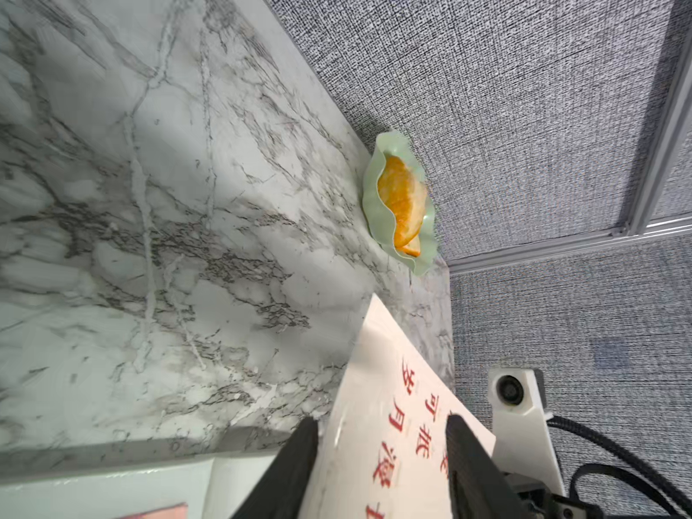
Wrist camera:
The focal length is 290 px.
Question: How much distance separates the camera from the point at x=294, y=405? Measure in m. Number only.
Answer: 0.278

Question: Judge whether the point at x=171, y=214 lies more than 0.5 m away from the camera.
Answer: No

Question: Please report the distance between the lens and the point at x=398, y=187. Measure in m. Number only.
Answer: 0.411

Question: Estimate the distance from the camera to the point at x=88, y=409. Measure in m. Number only.
Answer: 0.168

Question: distance camera the point at x=549, y=280
Measure in m. Number only.
Answer: 0.703

Question: I need the actual distance from the point at x=549, y=280 to the point at x=493, y=149, not the on-screen one. Measure in m. Number only.
Answer: 0.395

Question: Figure out whether the point at x=240, y=217 or the point at x=493, y=149 is nearer the camera.
Answer: point at x=240, y=217

